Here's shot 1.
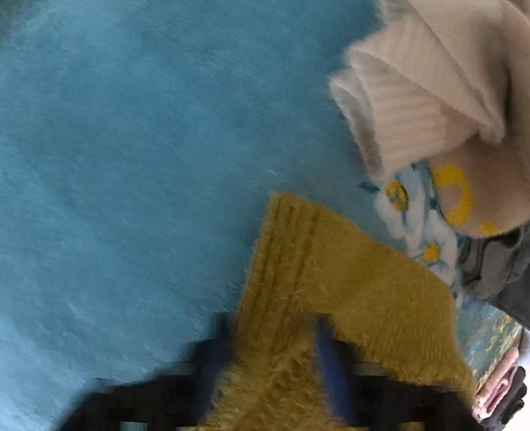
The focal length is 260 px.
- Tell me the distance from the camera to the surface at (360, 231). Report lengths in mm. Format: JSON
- {"value_mm": 122}
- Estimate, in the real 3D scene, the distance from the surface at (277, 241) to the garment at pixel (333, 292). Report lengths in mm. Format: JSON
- {"value_mm": 37}
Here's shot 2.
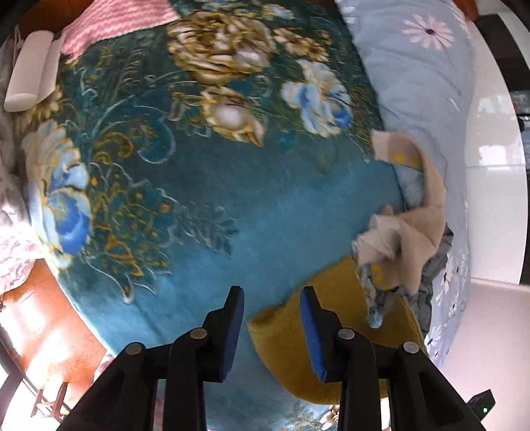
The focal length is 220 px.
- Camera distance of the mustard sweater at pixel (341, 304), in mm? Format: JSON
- {"value_mm": 393}
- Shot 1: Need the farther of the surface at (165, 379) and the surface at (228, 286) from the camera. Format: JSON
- {"value": "surface at (228, 286)"}
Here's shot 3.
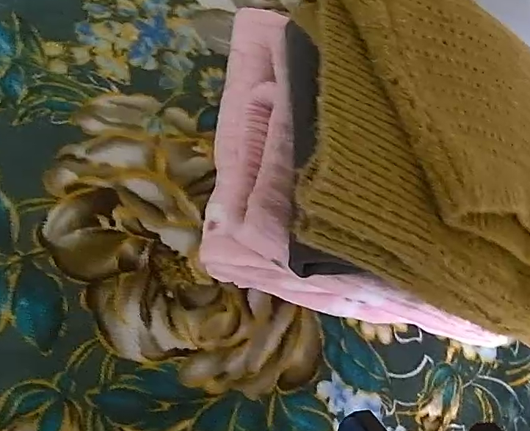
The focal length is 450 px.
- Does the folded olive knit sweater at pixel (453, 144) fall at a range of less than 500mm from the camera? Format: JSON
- {"value": true}
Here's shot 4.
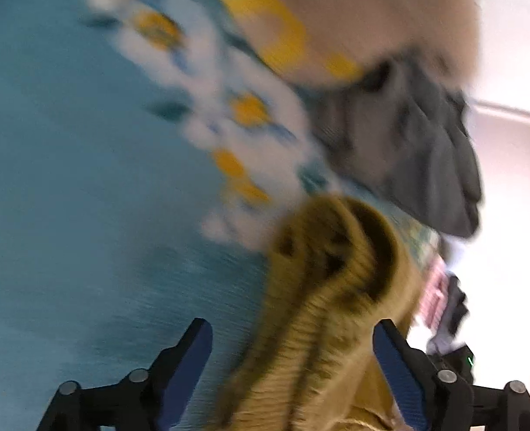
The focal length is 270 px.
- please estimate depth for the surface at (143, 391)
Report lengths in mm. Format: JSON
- {"value_mm": 62}
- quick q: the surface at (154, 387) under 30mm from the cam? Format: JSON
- {"value": false}
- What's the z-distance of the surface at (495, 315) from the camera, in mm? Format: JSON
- {"value_mm": 1371}
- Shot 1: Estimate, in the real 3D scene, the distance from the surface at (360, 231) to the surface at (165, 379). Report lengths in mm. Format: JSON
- {"value_mm": 105}
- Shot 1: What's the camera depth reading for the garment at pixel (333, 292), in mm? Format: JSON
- {"value_mm": 117}
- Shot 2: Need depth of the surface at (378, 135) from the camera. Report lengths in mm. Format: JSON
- {"value_mm": 465}
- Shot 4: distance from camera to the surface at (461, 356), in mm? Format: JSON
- {"value_mm": 250}
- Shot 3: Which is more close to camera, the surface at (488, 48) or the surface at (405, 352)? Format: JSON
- {"value": "surface at (488, 48)"}
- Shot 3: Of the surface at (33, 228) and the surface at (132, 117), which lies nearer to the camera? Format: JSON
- {"value": "surface at (33, 228)"}
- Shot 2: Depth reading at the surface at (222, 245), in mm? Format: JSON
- {"value_mm": 314}
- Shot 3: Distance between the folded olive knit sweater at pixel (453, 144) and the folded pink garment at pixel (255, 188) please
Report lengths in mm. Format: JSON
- {"value_mm": 120}
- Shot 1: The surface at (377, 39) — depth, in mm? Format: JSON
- {"value_mm": 99}
